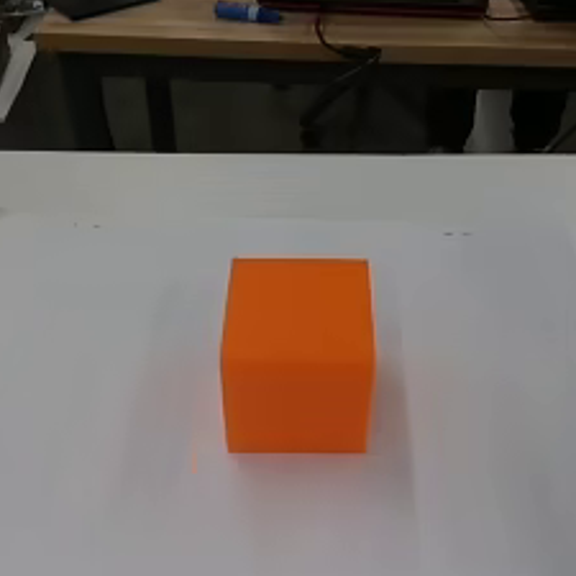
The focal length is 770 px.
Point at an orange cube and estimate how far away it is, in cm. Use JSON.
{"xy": [298, 357], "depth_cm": 24.9}
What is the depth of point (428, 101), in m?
2.067
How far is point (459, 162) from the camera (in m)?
0.708
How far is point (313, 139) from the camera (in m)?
2.384
